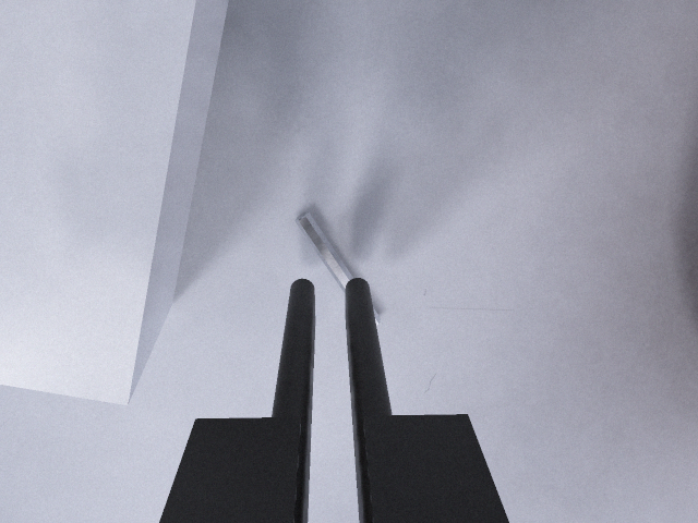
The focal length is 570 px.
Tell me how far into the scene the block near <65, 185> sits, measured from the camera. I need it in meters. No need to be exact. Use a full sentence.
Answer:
The distance from the camera to the block near <65, 185> is 0.10 m.
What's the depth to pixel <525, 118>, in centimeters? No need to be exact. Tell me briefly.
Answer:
Pixel <525, 118> is at a depth of 15 cm.
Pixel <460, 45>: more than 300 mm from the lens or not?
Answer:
no
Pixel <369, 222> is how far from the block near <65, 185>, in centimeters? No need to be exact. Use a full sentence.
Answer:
In the real scene, the block near <65, 185> and pixel <369, 222> are separated by 8 cm, point to point.
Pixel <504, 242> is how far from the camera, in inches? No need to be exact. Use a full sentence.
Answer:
Relative to the camera, pixel <504, 242> sits at a depth of 6 in.
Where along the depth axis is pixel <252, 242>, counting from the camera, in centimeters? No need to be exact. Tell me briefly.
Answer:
Looking through the camera, pixel <252, 242> is about 15 cm away.
